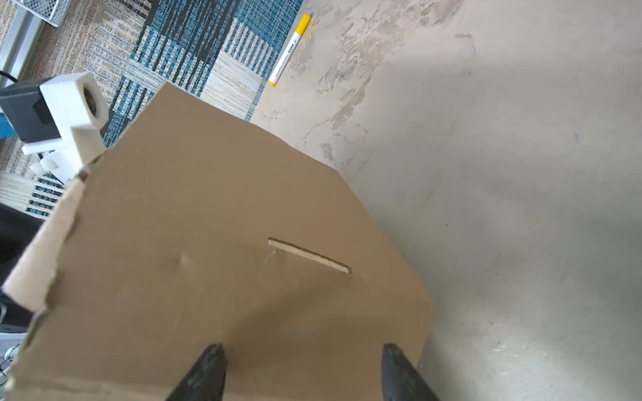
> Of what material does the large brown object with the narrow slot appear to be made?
It appears to be made of cardboard.
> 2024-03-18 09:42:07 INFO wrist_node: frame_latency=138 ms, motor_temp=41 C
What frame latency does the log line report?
The log line reports a frame latency of 138 ms.
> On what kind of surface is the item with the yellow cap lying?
On the grey floor
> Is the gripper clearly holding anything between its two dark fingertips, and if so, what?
Nothing is clearly held
> Does the camera see point x=559, y=260 at a greater distance than point x=335, y=317? Yes or no?
Yes.
